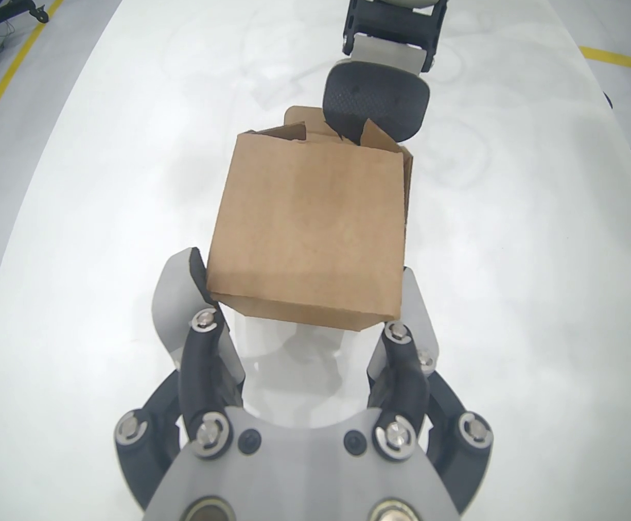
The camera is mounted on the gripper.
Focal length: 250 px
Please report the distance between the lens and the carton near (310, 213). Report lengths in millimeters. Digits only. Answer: 103
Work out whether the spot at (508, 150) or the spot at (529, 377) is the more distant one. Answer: spot at (508, 150)
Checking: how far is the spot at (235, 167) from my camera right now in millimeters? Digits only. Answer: 112
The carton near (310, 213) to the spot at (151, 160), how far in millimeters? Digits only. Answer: 189
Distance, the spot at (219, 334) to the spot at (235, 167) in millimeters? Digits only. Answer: 75
